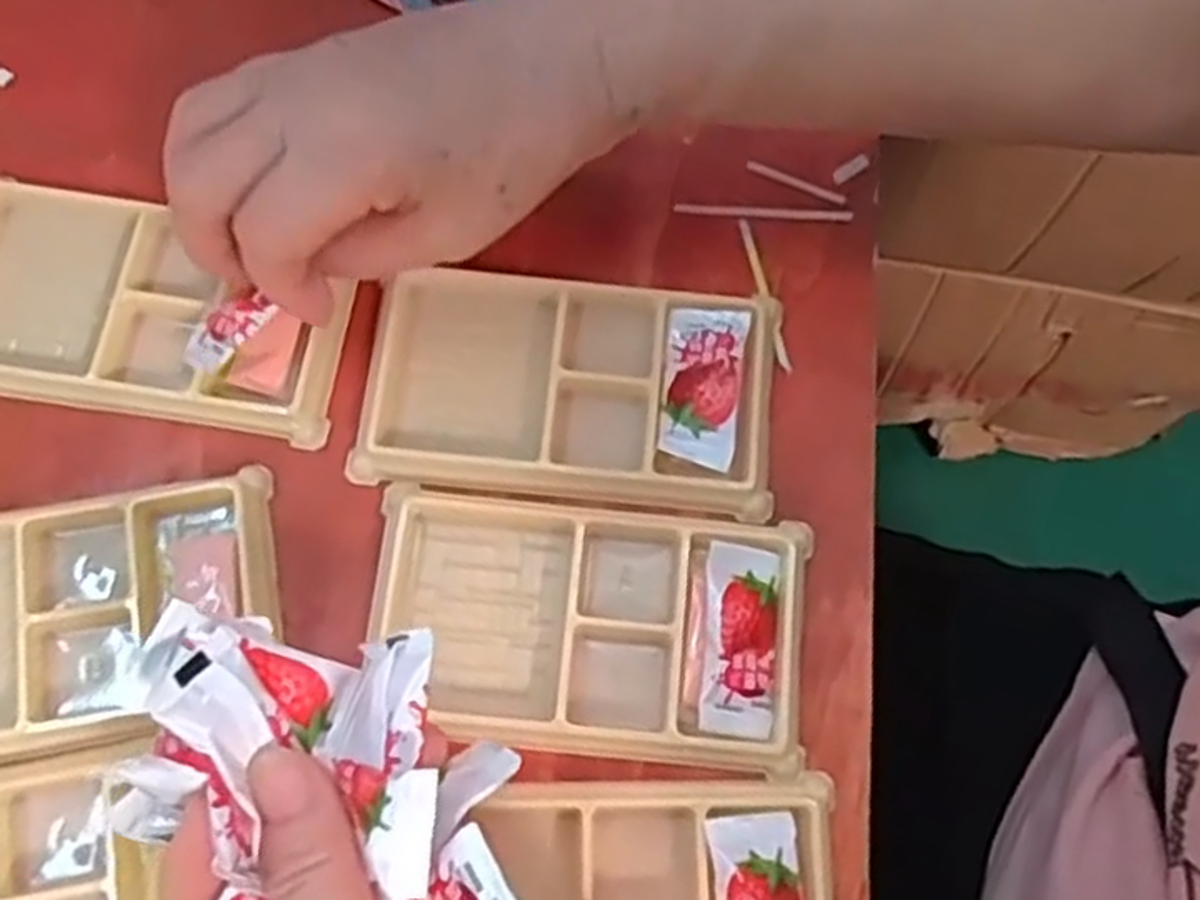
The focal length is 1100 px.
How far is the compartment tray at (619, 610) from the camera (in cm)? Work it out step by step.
Edges: (372, 607), (800, 649)
Physical span ≈ 13.5 cm
Span in the image = √((800 - 372)² + (649 - 607)²) = 430 px
Depth = focal length × physical span / span in the image = 1100 × 13.5 / 430 = 34.5 cm
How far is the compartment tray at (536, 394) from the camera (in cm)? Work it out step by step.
Edges: (369, 367), (770, 408)
Physical span ≈ 13.6 cm
Span in the image = √((770 - 369)² + (408 - 367)²) = 403 px
Depth = focal length × physical span / span in the image = 1100 × 13.6 / 403 = 37.1 cm
